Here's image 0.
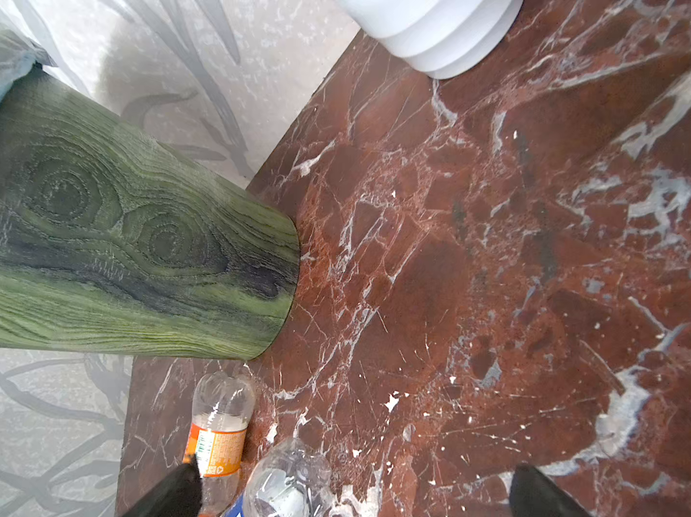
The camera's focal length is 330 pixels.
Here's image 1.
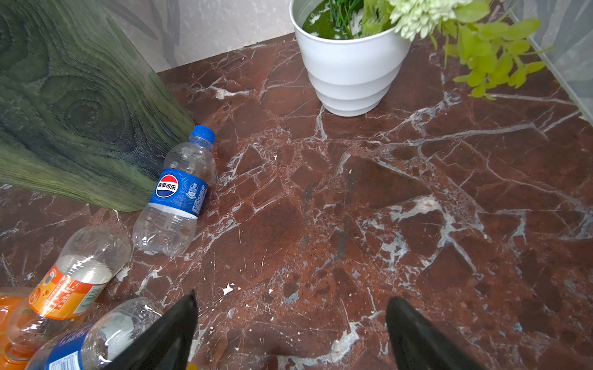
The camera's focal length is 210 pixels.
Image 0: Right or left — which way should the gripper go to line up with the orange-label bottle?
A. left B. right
A. left
